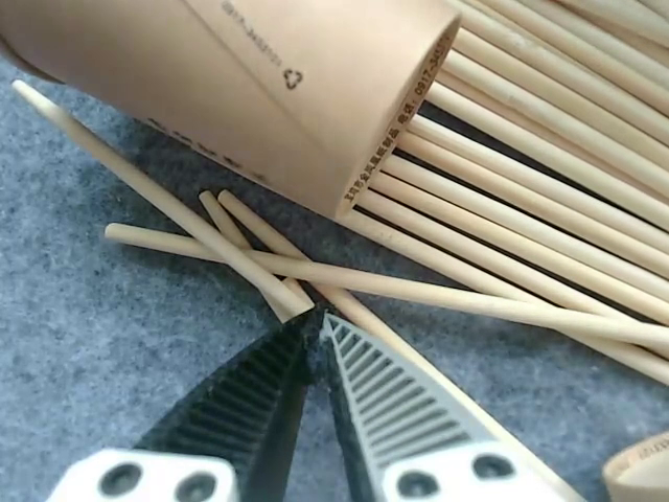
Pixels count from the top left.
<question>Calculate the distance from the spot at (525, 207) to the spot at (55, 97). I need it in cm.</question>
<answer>15.1</answer>
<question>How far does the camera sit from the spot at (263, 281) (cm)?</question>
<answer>13.0</answer>
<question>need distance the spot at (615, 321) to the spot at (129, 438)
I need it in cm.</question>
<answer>13.9</answer>
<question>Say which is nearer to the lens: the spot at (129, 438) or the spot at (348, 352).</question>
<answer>spot at (348, 352)</answer>
